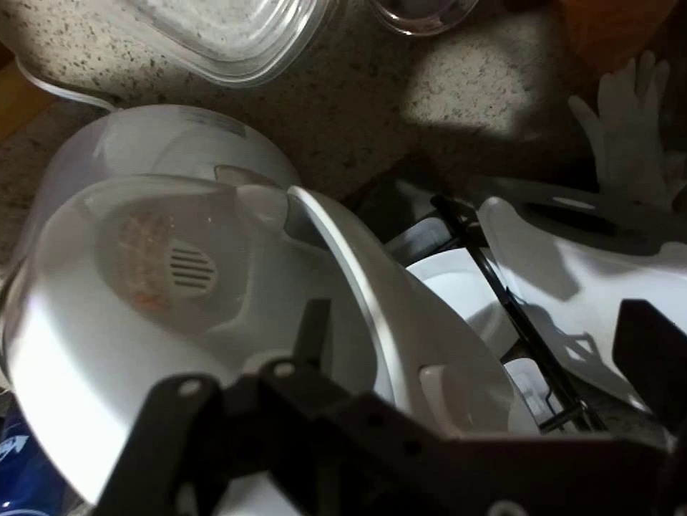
Say whether the surface at <529, 254> sits closer to the lens than the surface at <645, 229> does.
A) Yes B) No
B)
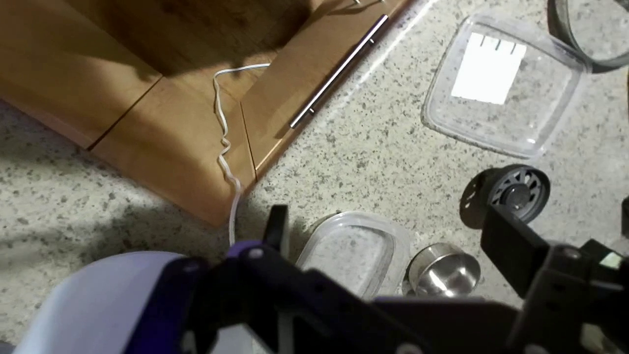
Say whether the surface at <493, 318> sits closer to the lens than the surface at <541, 200> does.
A) Yes B) No
A)
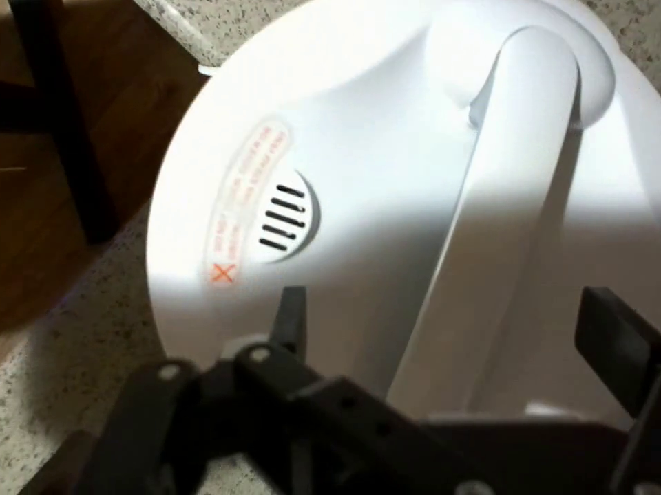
Say whether the surface at <215, 28> sits closer to the lens than the small slotted vent at <283, 218> does.
A) No B) Yes
A)
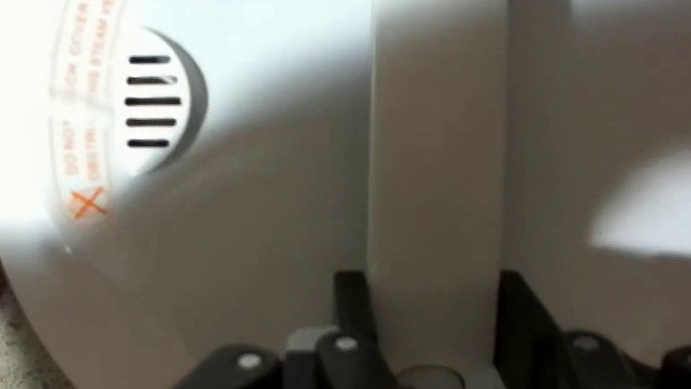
Say whether the surface at <566, 220> sits closer to the lens than the surface at <461, 130> does.
A) Yes B) No
B)
